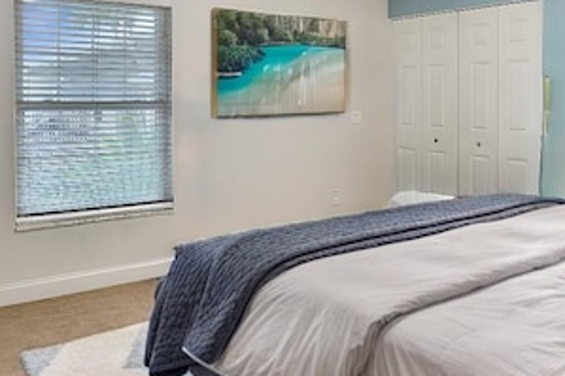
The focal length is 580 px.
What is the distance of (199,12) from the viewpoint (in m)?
4.29

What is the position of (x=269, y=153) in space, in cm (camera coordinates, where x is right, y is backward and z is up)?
(-12, -489, 31)

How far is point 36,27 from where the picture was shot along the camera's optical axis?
3581mm

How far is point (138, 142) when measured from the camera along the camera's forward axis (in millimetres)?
4137

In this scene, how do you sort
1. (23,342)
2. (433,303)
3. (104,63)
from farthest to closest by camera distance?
1. (104,63)
2. (23,342)
3. (433,303)

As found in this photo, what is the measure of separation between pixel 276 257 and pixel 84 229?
220 cm

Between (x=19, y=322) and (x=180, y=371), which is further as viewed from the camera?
(x=19, y=322)

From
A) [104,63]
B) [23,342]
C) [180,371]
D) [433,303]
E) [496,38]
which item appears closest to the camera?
[433,303]

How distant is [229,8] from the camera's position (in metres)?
4.45

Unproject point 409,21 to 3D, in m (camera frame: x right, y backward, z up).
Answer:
(1.22, -5.46, 1.62)

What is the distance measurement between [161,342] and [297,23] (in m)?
3.29

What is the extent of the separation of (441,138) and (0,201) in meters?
3.71

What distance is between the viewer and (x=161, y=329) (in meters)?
2.40

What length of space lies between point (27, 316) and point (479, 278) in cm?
269

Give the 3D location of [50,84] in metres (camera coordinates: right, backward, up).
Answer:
(-1.55, -3.69, 0.69)

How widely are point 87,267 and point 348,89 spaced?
2808 mm

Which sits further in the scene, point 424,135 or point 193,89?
point 424,135

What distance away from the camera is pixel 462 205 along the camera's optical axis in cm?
337

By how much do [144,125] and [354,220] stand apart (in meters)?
1.92

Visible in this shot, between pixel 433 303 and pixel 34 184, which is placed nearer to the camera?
pixel 433 303

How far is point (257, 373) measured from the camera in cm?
202

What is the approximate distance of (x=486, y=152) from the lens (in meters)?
5.00

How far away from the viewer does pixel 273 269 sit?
2188mm
